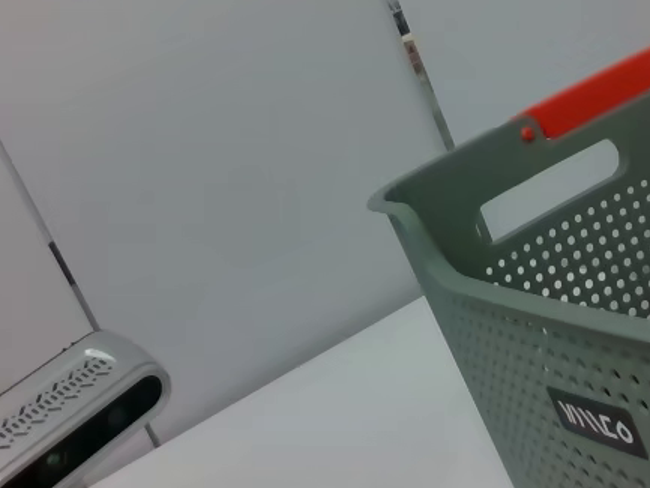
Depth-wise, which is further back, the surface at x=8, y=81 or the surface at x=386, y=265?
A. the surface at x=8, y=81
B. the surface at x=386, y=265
B
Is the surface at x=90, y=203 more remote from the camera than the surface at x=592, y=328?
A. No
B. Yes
B
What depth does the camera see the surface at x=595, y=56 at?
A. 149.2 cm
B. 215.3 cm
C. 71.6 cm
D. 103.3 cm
C
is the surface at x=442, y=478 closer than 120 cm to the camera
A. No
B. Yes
B
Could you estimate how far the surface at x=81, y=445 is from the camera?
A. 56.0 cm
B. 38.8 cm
B
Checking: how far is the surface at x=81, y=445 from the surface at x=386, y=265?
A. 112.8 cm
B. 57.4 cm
B
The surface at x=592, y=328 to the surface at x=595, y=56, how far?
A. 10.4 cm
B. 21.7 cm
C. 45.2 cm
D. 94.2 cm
C
